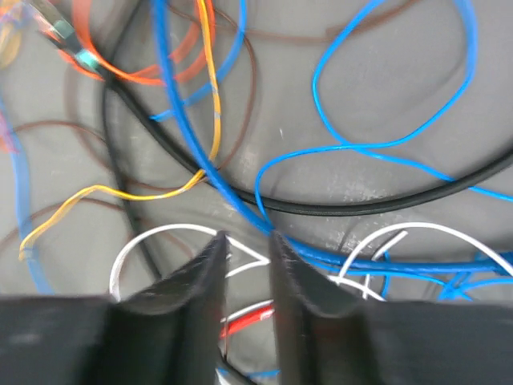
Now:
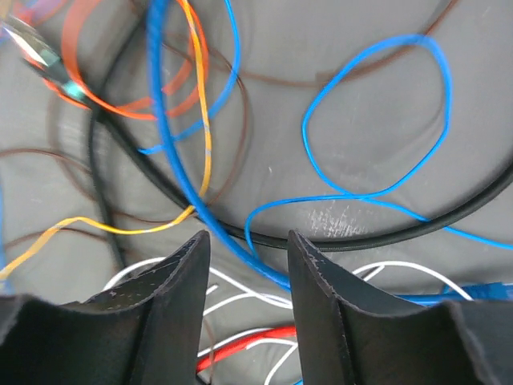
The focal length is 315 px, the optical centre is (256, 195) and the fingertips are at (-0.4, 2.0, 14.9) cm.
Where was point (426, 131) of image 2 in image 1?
[446, 80]
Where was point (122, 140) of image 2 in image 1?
[134, 108]
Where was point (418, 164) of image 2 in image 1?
[436, 115]
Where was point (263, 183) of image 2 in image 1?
[274, 143]
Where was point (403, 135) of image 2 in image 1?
[421, 86]
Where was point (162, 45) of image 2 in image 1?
[169, 9]
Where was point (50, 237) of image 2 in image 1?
[71, 207]
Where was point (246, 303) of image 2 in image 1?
[260, 272]
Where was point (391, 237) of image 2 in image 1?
[412, 200]
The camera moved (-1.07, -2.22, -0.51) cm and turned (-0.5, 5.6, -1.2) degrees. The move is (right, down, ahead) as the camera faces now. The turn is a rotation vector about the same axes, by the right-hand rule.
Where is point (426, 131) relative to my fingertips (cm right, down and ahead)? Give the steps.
Match in image 1: (446, 80)
Lens distortion: small
Corrected for the turn = (446, 80) rotated by (0.5, -5.6, 1.2) degrees = (409, 86)
Parallax in y = 86 - 131 = -45 px
Pixels from centre = 86 - 195 = -109 px
Depth = (focal length * move down - pixels from centre * move ahead) / parallax = (315 * (-2.22) - (-109) * (-0.51)) / (-45) = (-699.3 - 55.59) / (-45) = -754.89 / (-45) = 16.8 cm
Right of the camera = (x - centre x) * depth / focal length = (426 - 256) * 16.8 / 315 = 9.1 cm
Down from the camera = (y - centre y) * depth / focal length = (131 - 195) * 16.8 / 315 = -3.4 cm
From the fingertips = (right, down, depth) - fingertips = (9.1, -3.4, 16.8) - (-0.4, 2.0, 14.9) = (9.5, -5.4, 1.9) cm
Would closing now pinch that exact spot? no
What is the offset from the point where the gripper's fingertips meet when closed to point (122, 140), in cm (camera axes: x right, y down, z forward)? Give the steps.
Match in image 1: (134, 108)
Lens distortion: small
Corrected for the turn = (134, 108) rotated by (0.5, -5.6, 1.2) degrees = (99, 98)
Parallax in y = 98 - 140 = -42 px
Pixels from centre = 98 - 195 = -97 px
Depth = (focal length * move down - pixels from centre * move ahead) / parallax = (315 * (-2.22) - (-97) * (-0.51)) / (-42) = (-699.3 - 49.47) / (-42) = -748.77 / (-42) = 17.8 cm
Right of the camera = (x - centre x) * depth / focal length = (122 - 256) * 17.8 / 315 = -7.6 cm
Down from the camera = (y - centre y) * depth / focal length = (140 - 195) * 17.8 / 315 = -3.1 cm
From the fingertips = (right, down, depth) - fingertips = (-7.6, -3.1, 17.8) - (-0.4, 2.0, 14.9) = (-7.2, -5.1, 2.9) cm
Would closing now pinch that exact spot? no
